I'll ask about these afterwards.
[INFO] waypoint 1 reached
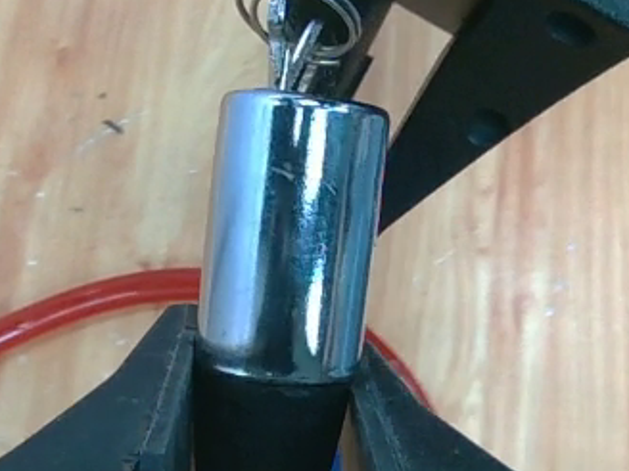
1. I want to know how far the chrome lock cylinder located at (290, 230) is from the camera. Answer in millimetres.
Roughly 108 mm from the viewpoint.
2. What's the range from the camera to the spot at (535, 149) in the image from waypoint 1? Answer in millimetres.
Looks like 340 mm.
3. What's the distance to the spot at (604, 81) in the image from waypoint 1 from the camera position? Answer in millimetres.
Close to 348 mm.
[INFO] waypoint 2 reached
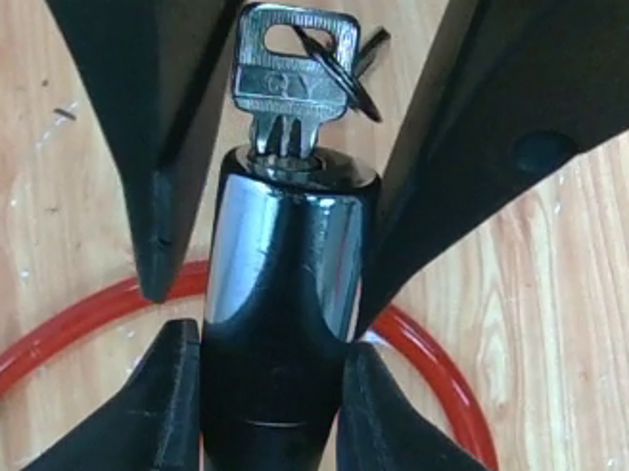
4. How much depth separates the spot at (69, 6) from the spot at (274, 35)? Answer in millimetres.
Just about 31 mm.
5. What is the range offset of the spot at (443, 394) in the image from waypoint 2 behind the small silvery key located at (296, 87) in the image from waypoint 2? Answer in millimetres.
It's 174 mm deeper.
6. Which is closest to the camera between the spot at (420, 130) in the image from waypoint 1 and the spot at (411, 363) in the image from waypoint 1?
The closer one is the spot at (420, 130) in the image from waypoint 1.
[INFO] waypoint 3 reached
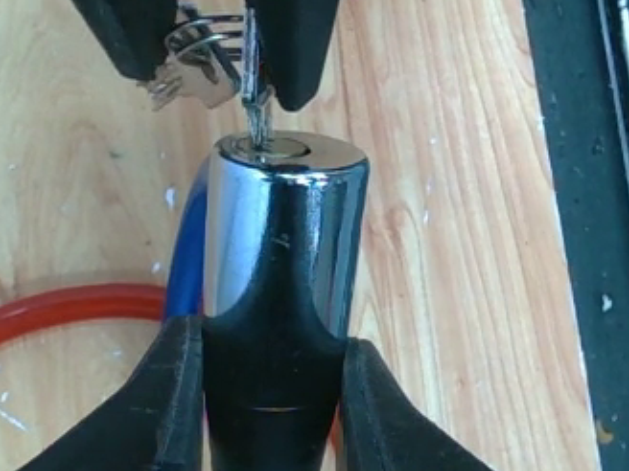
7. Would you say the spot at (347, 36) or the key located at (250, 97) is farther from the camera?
Farther: the spot at (347, 36)
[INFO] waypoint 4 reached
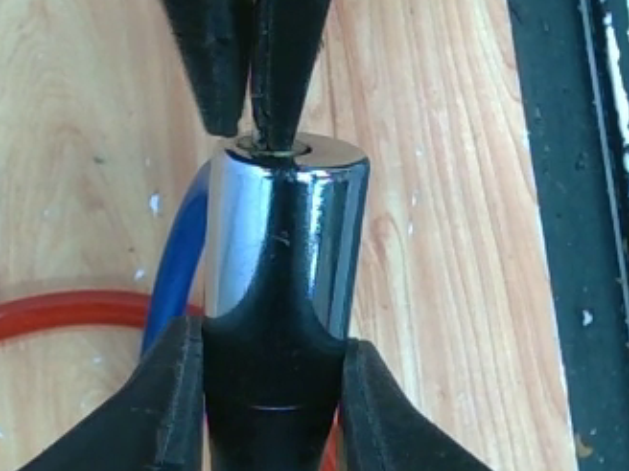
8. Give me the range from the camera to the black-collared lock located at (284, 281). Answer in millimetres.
Estimated at 121 mm.
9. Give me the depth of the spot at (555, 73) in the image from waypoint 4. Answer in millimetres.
The depth is 306 mm.
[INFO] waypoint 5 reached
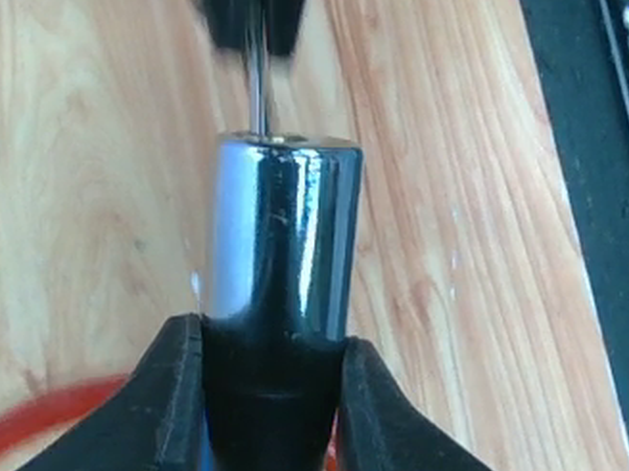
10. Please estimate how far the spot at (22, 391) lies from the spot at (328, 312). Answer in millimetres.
They're about 217 mm apart.
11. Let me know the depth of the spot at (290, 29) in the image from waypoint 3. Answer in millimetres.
The camera is 109 mm from the spot at (290, 29) in the image from waypoint 3.
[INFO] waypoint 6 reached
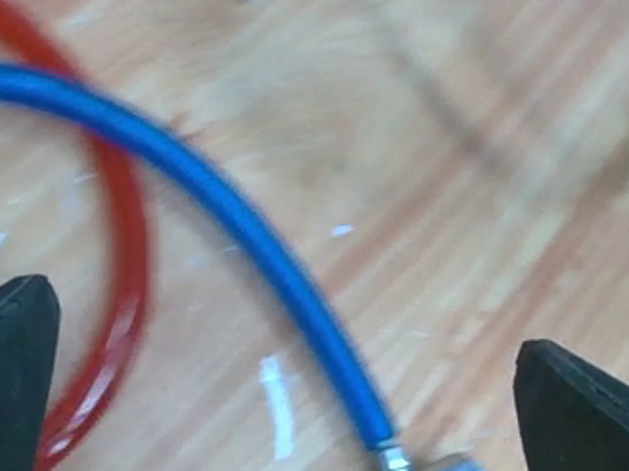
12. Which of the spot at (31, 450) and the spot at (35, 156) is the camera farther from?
The spot at (35, 156) is farther.
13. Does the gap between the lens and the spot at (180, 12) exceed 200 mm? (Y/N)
Y.
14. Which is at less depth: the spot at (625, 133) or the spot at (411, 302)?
The spot at (411, 302) sits closer.
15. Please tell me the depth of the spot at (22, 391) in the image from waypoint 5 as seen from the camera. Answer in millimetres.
That's 305 mm.
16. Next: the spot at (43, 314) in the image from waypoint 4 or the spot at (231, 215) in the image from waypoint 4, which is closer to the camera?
The spot at (231, 215) in the image from waypoint 4 is nearer the lens.
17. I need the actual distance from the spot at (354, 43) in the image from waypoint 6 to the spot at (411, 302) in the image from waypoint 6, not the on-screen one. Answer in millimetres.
It's about 109 mm.
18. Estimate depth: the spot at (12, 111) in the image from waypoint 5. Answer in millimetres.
Approximately 319 mm.
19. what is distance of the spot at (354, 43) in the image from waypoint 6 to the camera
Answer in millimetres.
About 341 mm from the camera.
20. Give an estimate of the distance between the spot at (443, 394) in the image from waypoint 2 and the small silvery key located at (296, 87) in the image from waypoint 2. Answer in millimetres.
Best guess: 198 mm.
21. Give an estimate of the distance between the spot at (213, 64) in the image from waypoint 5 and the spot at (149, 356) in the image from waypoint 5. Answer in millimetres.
My estimate is 212 mm.
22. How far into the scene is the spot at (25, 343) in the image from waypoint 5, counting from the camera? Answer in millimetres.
Close to 308 mm.
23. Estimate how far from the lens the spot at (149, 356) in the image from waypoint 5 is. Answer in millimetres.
117 mm.
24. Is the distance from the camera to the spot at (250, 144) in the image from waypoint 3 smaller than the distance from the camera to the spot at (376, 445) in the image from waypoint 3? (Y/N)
N.
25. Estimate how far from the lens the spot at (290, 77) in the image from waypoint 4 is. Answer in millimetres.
106 mm.
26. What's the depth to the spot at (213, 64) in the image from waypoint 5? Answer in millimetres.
Depth: 312 mm.
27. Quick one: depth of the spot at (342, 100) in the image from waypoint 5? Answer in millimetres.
I'd say 306 mm.
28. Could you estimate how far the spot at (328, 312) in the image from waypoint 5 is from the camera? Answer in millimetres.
The camera is 125 mm from the spot at (328, 312) in the image from waypoint 5.
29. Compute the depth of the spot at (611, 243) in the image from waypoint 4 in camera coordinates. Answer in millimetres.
Close to 303 mm.
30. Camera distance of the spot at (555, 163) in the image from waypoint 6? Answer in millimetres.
It's 374 mm away.
